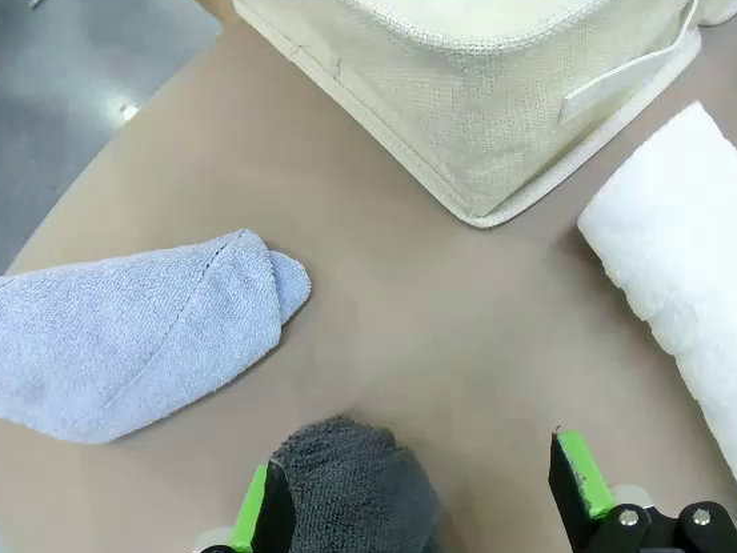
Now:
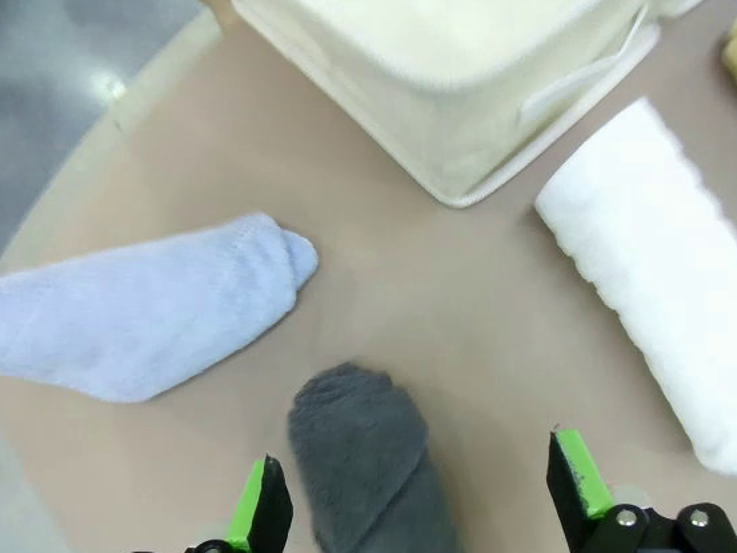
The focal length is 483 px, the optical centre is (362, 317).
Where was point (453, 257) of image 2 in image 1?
[475, 290]
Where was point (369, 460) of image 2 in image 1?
[361, 543]
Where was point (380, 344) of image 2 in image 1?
[382, 393]
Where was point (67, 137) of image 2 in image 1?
[77, 159]
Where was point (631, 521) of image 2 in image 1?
on the gripper
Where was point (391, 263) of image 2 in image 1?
[399, 295]
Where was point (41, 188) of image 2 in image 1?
[49, 209]
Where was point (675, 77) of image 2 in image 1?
[724, 87]
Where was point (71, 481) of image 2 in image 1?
[33, 522]
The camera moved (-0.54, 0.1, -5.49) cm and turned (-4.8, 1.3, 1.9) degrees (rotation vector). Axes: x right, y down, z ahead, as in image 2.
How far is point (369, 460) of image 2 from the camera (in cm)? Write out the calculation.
Match in image 1: (361, 543)
Lens distortion: too large to triangulate
Depth by eye ≈ 23.5 cm
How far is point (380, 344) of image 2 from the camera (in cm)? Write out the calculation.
Match in image 1: (382, 393)
Lens distortion: small
Without the rotation = (382, 393) rotated by (4.8, -1.3, -1.9) degrees = (373, 351)
Shift in x = 373 − 380 = -7 px, too small to triangulate
Depth by eye ≈ 30.7 cm
